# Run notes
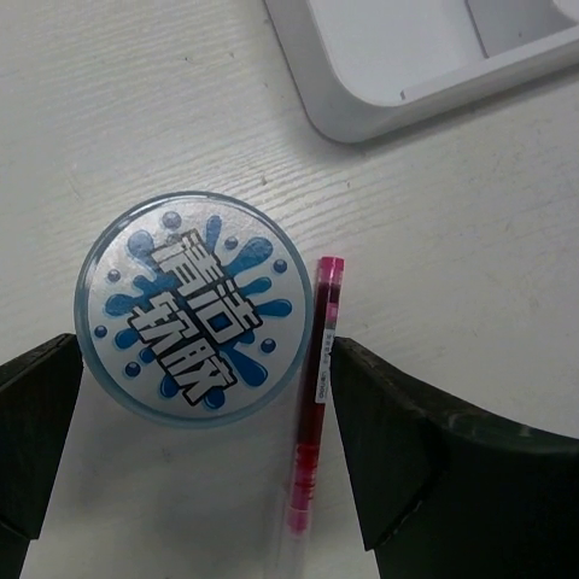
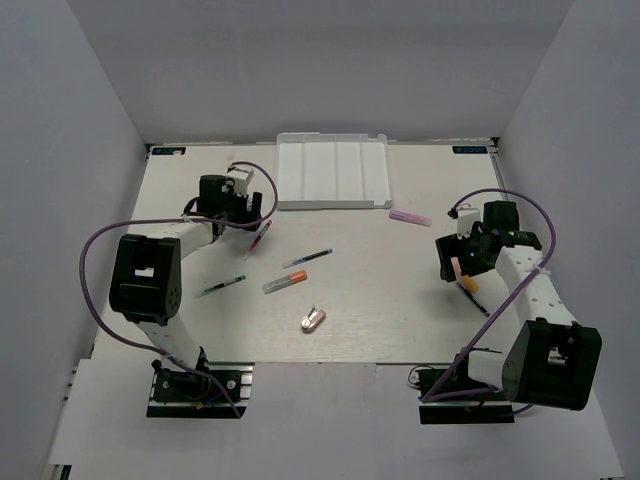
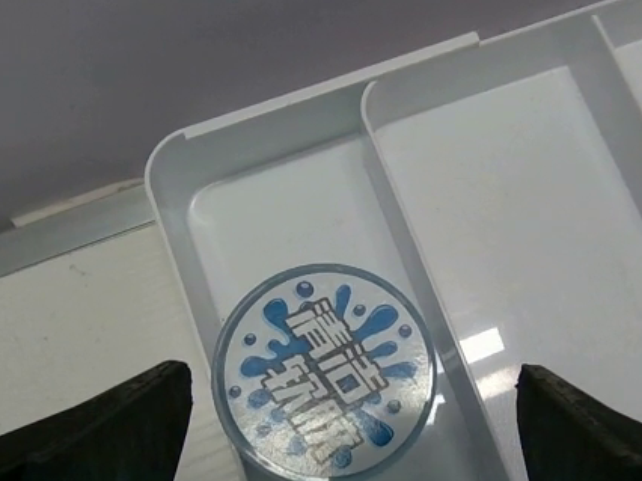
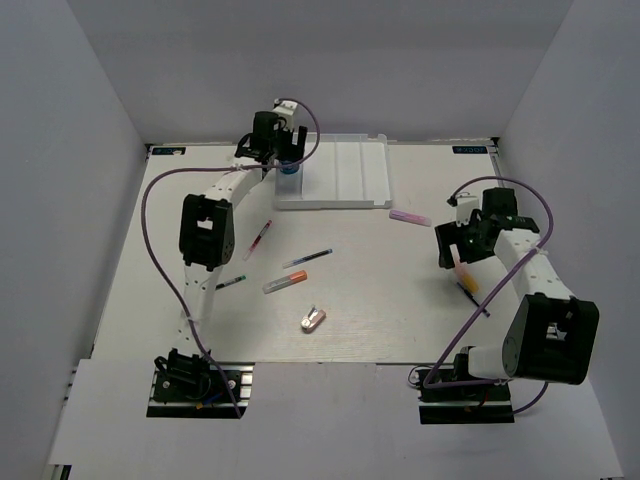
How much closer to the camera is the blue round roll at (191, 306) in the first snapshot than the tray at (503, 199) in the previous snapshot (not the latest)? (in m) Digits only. 0.12
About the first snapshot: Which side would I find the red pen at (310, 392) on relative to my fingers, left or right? right
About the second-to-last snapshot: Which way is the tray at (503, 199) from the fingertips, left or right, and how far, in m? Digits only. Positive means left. -0.06
